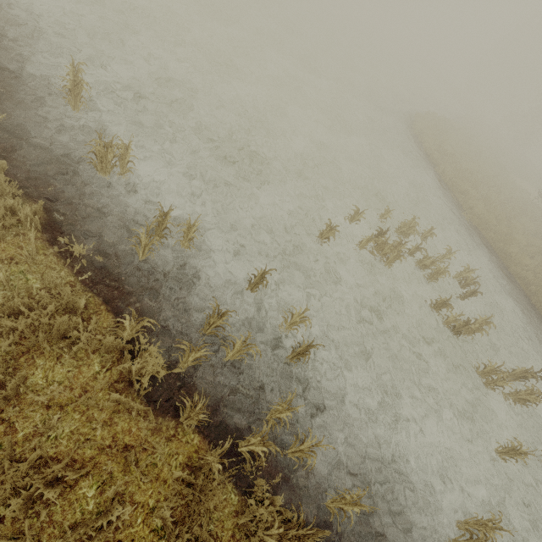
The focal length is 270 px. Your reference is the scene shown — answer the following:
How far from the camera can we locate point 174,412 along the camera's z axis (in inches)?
125

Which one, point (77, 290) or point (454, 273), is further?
point (454, 273)

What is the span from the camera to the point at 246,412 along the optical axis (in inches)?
142

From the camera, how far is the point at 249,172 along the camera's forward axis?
23.0ft

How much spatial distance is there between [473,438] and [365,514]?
3.45 metres

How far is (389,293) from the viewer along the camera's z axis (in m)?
7.00

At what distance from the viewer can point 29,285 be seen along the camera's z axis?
10.1 ft

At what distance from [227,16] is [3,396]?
1786 centimetres

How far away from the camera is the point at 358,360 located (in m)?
5.21

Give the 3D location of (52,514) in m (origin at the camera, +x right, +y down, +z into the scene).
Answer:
(-1.90, 2.12, 2.36)

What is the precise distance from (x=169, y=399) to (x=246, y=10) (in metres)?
21.0

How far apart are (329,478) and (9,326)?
415 cm

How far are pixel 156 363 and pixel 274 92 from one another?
11616 mm

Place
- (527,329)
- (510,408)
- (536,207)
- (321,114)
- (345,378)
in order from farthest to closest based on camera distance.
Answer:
(536,207)
(321,114)
(527,329)
(510,408)
(345,378)

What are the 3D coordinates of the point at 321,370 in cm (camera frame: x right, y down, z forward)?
(86, 170, 463)

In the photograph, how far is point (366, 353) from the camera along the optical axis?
540 centimetres

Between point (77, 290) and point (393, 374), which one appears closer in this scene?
point (77, 290)

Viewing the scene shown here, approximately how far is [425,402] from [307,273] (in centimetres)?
348

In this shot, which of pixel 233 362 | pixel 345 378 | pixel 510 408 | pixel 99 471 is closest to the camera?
pixel 99 471

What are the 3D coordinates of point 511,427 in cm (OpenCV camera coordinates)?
(557, 361, 627)

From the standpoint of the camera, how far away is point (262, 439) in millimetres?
2924

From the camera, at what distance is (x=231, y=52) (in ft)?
36.8

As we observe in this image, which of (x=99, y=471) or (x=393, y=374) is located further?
(x=393, y=374)
